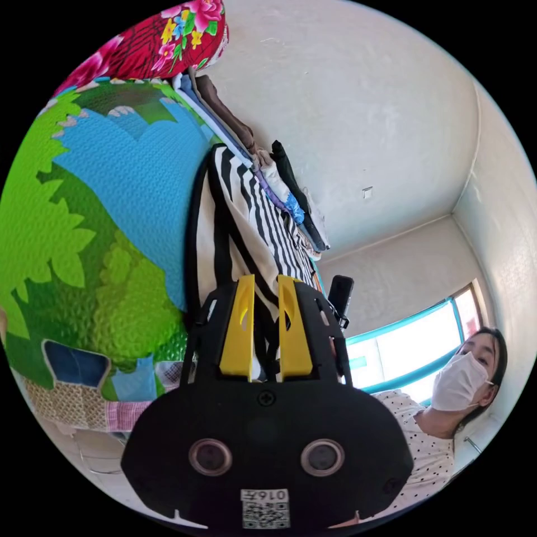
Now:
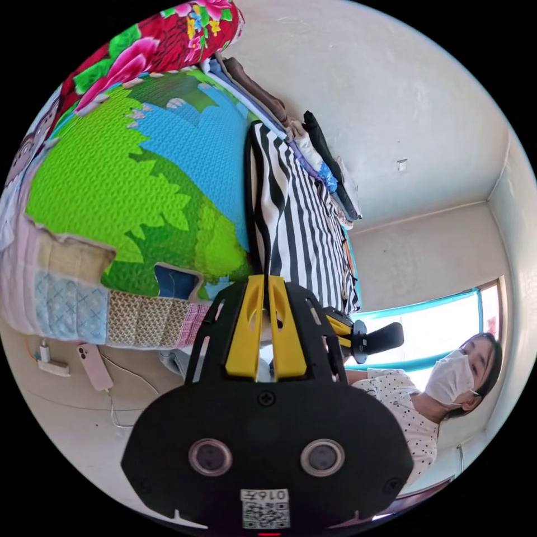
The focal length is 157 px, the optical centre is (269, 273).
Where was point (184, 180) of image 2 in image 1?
[92, 208]
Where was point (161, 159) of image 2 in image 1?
[70, 178]
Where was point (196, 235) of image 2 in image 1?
[96, 294]
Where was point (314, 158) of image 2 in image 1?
[280, 188]
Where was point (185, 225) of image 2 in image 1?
[81, 279]
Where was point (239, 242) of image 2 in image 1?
[170, 298]
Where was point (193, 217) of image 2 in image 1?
[94, 266]
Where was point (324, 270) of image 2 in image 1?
hidden
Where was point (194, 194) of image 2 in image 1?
[102, 229]
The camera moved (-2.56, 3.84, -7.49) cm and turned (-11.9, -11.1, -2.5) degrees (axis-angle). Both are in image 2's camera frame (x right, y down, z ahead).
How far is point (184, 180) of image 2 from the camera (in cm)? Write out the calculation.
Same point in image 1: (92, 208)
Lens distortion: too large to triangulate
Estimated depth ≈ 16.2 cm
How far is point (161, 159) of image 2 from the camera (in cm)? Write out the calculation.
Same point in image 1: (70, 178)
Lens distortion: too large to triangulate
Estimated depth ≈ 13.2 cm
